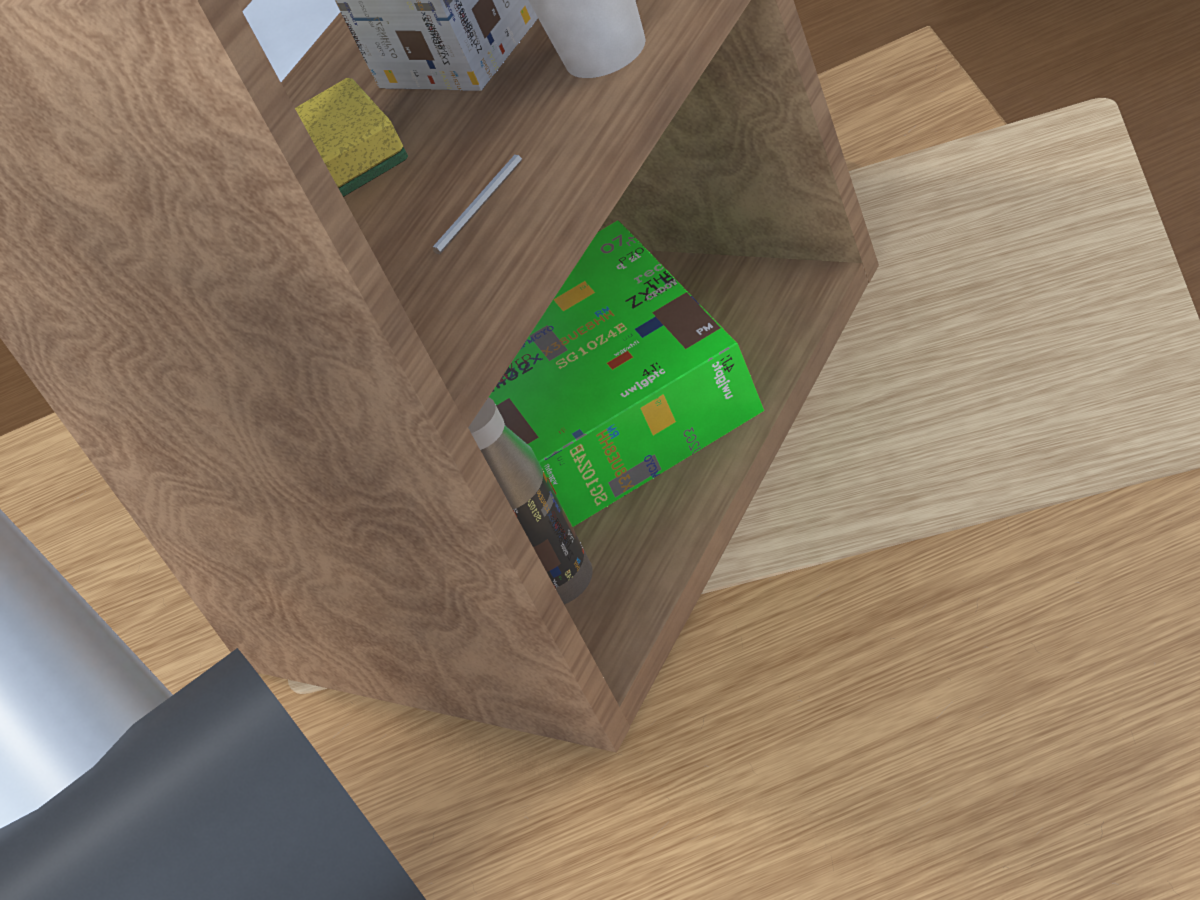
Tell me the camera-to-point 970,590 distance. Approx. 107.2 centimeters.
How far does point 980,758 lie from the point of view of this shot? Approx. 99.4 centimeters.
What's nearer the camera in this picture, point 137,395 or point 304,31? Point 137,395.
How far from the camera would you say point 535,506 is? Approx. 109.4 centimeters.
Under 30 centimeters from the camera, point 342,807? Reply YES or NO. NO.
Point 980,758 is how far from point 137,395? Approx. 46.7 centimeters.
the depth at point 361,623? Approx. 109.7 centimeters.
